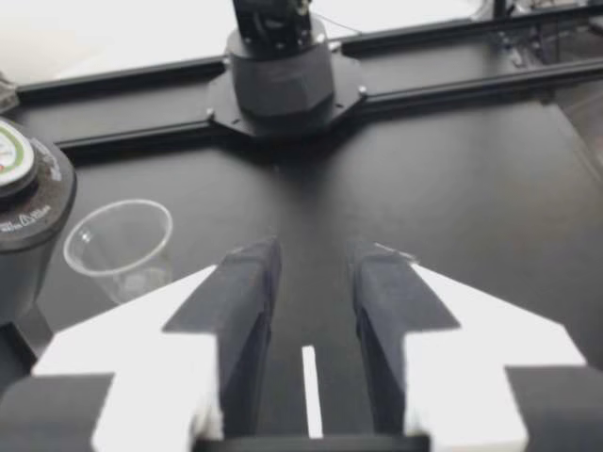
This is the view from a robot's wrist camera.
depth of the spot at pixel 390,96: 29.3 inches
the spot at pixel 286,121 compared to the spot at pixel 89,95, nearer: the spot at pixel 286,121
the spot at pixel 427,221 depth (from camera): 23.2 inches
viewer distance to the spot at pixel 318,220: 24.0 inches
the spot at pixel 393,238 observed depth: 22.8 inches
3D distance between the spot at pixel 286,121 and the spot at pixel 393,238: 8.6 inches
